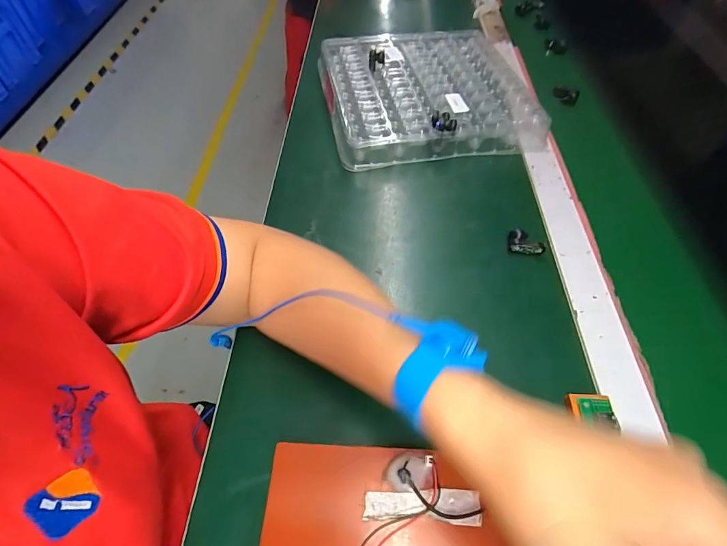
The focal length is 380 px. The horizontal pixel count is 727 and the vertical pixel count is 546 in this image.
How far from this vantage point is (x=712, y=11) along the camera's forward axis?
3.199 feet

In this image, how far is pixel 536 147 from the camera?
0.463 meters

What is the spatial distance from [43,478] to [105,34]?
2.198 m

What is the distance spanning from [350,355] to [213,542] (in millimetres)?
149

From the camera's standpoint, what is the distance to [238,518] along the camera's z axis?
252 mm

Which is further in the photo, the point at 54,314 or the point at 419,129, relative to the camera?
the point at 419,129

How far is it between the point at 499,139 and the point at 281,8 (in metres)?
1.181

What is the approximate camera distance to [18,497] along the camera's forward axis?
15.9 cm

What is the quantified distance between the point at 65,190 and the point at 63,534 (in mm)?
161

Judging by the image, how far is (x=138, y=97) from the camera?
1.850 m

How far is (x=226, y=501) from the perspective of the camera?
257 mm

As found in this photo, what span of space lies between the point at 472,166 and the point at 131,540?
0.451 m

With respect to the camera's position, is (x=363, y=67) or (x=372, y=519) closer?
(x=372, y=519)

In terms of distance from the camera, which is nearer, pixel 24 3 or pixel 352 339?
pixel 352 339

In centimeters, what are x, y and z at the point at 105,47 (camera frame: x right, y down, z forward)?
(-117.0, -102.2, 172.2)

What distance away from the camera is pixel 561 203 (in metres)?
0.417

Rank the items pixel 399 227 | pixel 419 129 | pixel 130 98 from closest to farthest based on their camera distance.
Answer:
pixel 399 227, pixel 419 129, pixel 130 98

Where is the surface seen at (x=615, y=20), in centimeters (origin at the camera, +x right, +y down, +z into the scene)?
(72.8, -73.0, 109.8)

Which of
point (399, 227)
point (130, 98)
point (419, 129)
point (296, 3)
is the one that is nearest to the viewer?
point (399, 227)

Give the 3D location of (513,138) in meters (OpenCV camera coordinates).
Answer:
(0.183, -0.165, 0.464)

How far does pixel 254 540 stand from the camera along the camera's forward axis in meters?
0.246

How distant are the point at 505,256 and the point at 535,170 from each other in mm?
148

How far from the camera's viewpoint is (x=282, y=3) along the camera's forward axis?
126.1 centimetres
